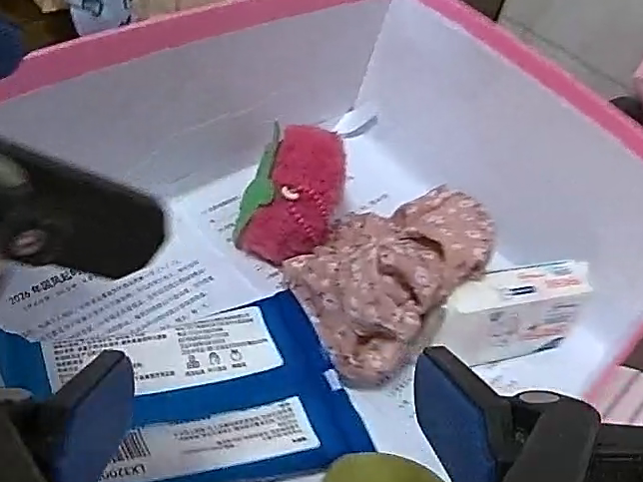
- With the sponge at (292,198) as the goal, is the required motion of the box at (519,310) to the left or to the right in the image?
- left
- Would the gripper, opening to 2in, be too small for the sponge?
- no
- Is the box at (519,310) located up or down from the sponge, as seen in the picture?
- down
